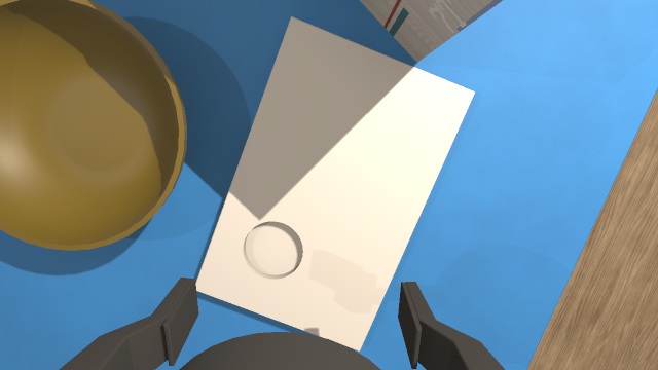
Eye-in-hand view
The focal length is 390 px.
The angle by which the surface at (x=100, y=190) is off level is 30°.
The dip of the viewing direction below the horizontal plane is 81°.
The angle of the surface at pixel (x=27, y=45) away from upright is 42°.
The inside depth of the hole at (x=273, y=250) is 7 mm.
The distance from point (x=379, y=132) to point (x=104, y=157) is 168 mm.
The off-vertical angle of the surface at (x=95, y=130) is 90°.
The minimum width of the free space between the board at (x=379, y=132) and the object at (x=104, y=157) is 31 mm.
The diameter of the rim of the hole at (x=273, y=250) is 37 mm.
